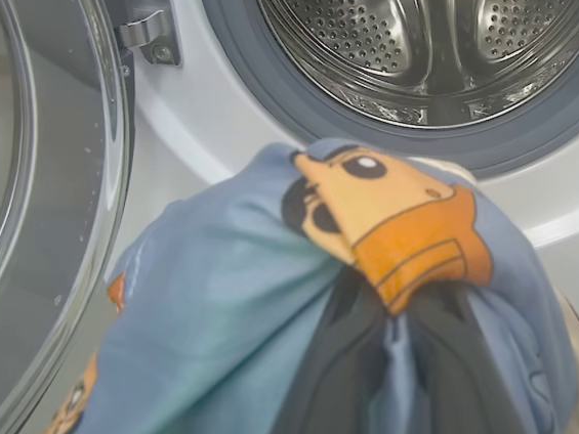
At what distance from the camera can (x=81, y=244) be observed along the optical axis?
9.70 inches

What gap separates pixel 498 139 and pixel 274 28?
0.193 meters

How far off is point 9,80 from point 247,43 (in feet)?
0.500

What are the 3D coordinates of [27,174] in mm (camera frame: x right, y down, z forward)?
(-121, -21, 268)

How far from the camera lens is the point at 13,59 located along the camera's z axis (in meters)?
0.238

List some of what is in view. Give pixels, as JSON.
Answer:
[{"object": "clothes", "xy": [217, 287]}]

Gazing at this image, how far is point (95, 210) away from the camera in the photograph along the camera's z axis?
24.1 centimetres

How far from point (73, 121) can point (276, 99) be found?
0.166 metres

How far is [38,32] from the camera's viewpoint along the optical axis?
222mm

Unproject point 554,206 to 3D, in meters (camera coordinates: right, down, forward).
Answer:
(0.215, -0.006, 0.383)

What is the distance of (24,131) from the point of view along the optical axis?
0.855 ft

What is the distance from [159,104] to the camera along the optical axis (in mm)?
390

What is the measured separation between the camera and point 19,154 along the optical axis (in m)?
0.268

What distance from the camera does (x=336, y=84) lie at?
16.62 inches
